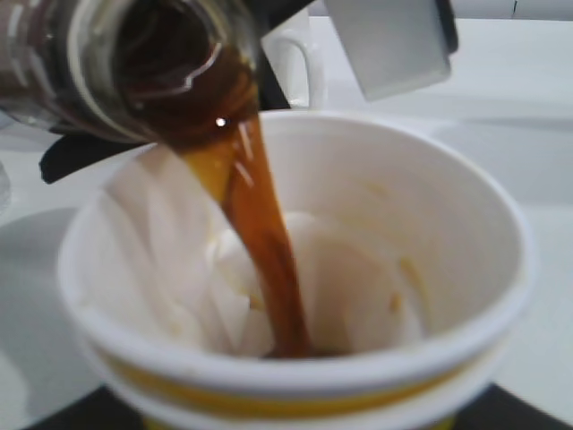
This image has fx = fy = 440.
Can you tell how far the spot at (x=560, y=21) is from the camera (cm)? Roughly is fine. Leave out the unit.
50
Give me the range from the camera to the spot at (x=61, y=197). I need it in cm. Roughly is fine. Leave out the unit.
28
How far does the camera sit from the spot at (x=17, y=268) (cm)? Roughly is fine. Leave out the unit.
22
